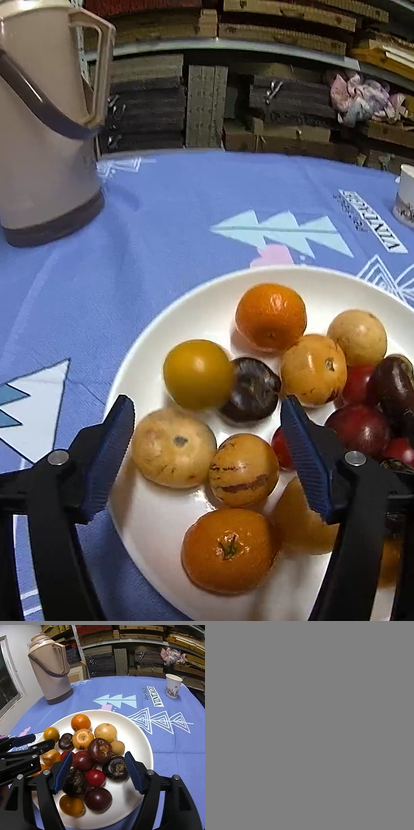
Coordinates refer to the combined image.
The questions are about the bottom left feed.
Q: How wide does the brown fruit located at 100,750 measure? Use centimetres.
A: Approx. 3.7 centimetres.
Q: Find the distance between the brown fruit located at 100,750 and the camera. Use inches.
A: Approx. 5.7 inches.
